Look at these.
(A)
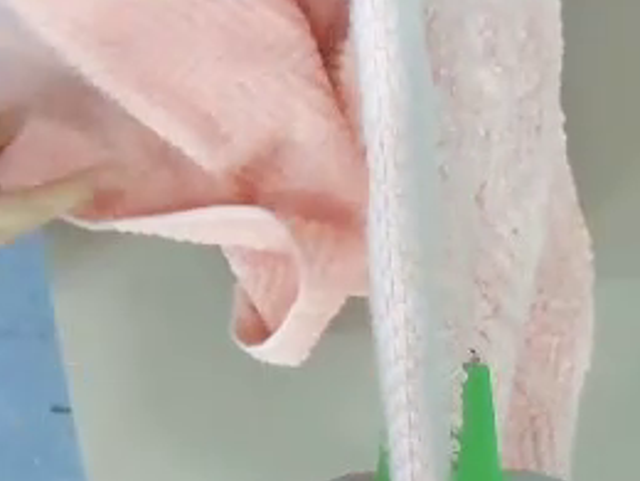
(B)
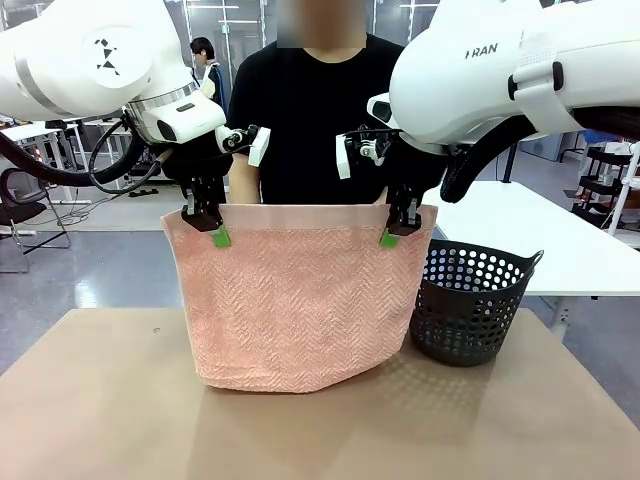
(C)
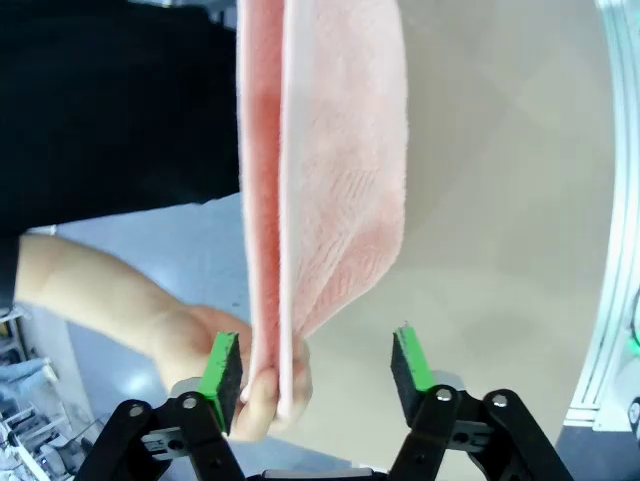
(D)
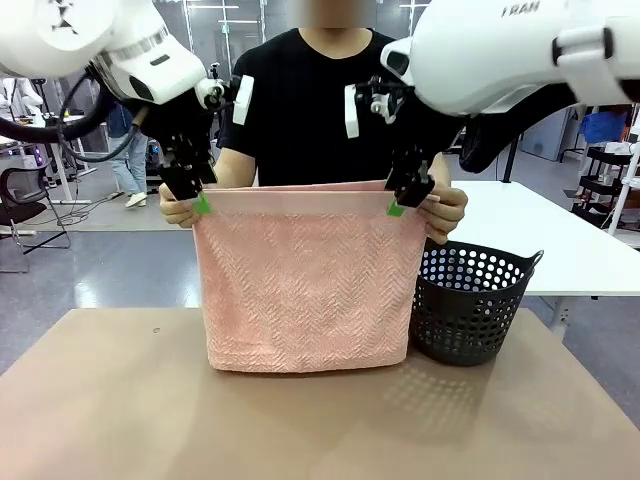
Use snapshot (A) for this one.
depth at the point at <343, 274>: 19 inches
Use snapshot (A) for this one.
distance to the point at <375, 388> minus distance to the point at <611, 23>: 4 inches
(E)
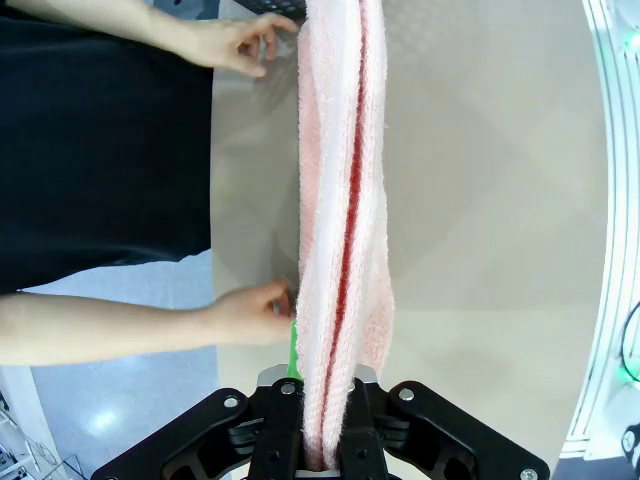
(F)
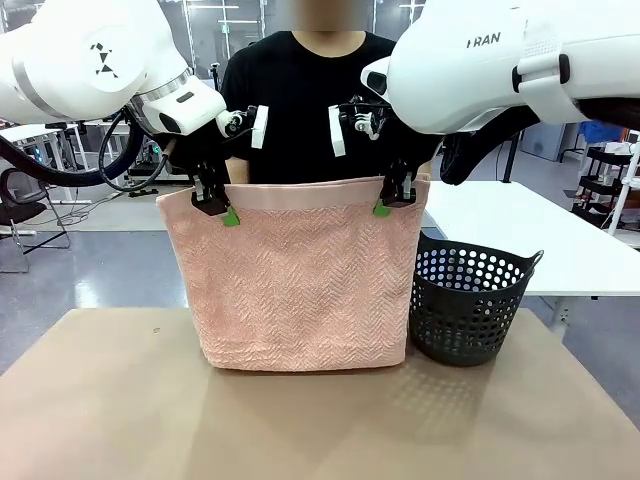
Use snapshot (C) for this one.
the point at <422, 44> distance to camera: 18 inches
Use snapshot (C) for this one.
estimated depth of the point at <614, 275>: 20 inches
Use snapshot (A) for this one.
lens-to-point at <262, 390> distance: 21 inches
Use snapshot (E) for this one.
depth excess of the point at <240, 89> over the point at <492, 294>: 3 inches
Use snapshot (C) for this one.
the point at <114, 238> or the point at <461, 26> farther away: The point at <114, 238>
